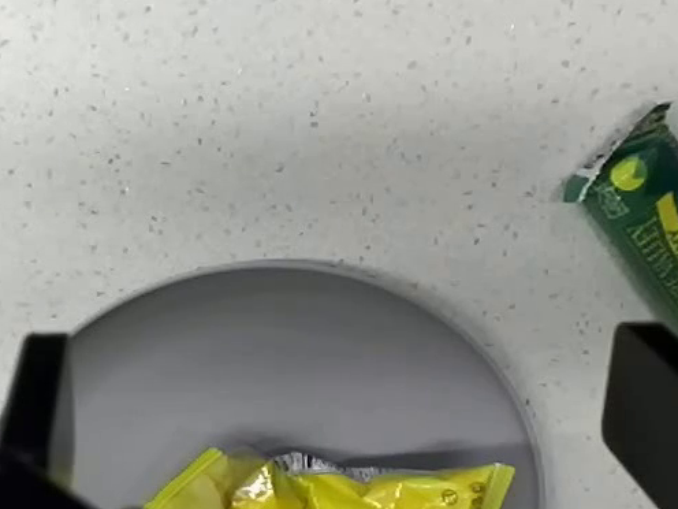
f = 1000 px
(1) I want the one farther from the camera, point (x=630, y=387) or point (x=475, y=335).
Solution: Point (x=475, y=335)
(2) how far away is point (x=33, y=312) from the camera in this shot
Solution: 43.0 centimetres
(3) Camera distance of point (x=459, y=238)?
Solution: 45.4 centimetres
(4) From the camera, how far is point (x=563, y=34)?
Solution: 43.4 centimetres
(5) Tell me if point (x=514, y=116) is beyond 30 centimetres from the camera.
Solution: Yes
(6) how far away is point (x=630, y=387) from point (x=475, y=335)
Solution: 30.6 centimetres
